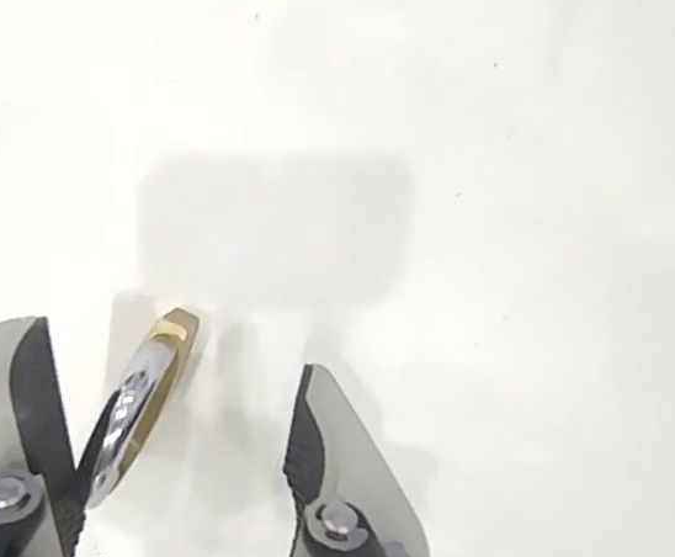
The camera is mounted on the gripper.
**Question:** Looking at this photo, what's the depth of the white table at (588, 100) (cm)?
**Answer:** Approximately 18cm.

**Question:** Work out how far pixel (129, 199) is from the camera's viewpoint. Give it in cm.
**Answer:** Approximately 16cm.

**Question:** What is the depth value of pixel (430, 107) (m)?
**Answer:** Approximately 0.17m.

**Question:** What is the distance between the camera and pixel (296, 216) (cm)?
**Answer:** Approximately 17cm.

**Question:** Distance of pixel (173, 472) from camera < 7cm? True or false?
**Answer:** False.

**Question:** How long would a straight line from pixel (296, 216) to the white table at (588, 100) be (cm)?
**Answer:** Approximately 8cm.

